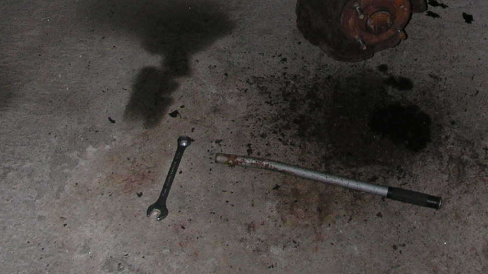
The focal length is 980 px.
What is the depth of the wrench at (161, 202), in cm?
181.7
